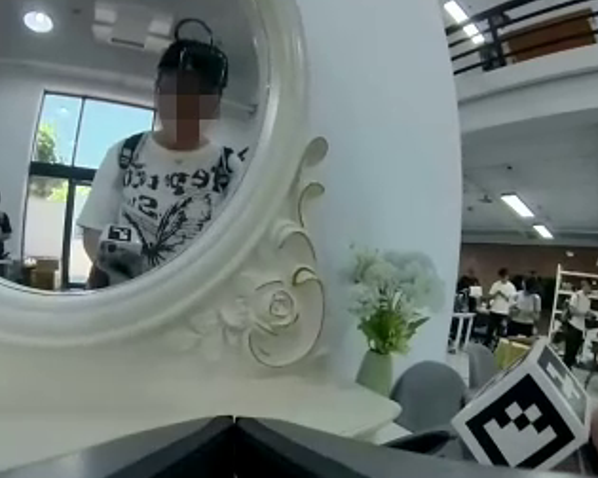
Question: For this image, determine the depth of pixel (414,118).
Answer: approx. 65.2cm

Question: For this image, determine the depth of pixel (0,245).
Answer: approx. 19.8cm

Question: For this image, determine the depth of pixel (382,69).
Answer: approx. 57.5cm

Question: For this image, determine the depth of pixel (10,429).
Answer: approx. 13.4cm

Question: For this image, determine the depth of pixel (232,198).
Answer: approx. 32.0cm

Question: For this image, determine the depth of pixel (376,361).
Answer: approx. 41.1cm

